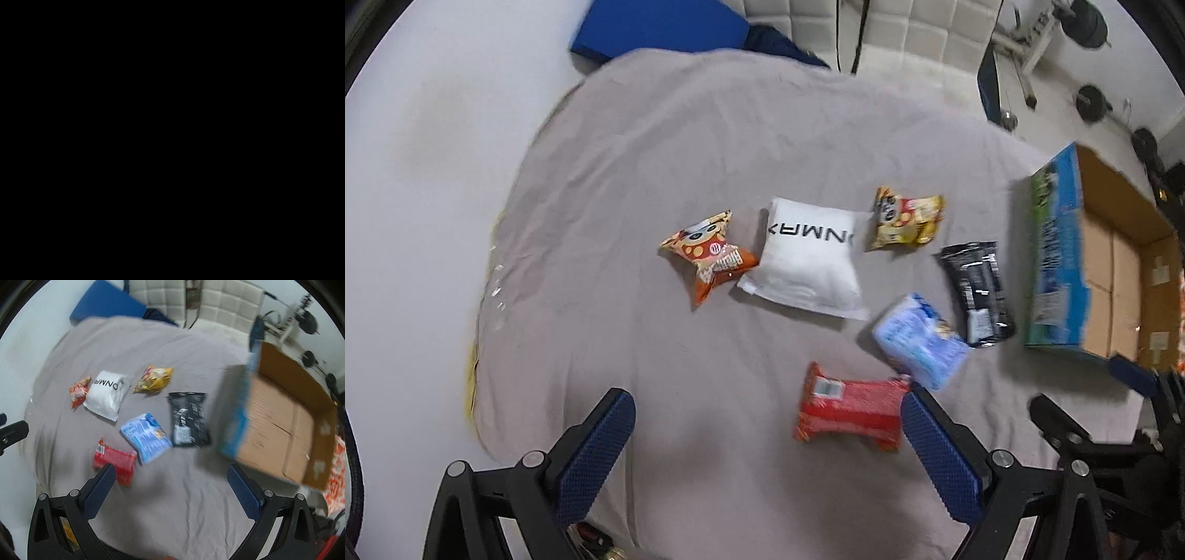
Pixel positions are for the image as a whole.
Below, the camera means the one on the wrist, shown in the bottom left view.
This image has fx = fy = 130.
(1) Across, is the blue packet at <146, 438> bigger than 10 cm?
Solution: no
(2) what is distance of the blue packet at <146, 438> to the camera
Solution: roughly 28.1 cm
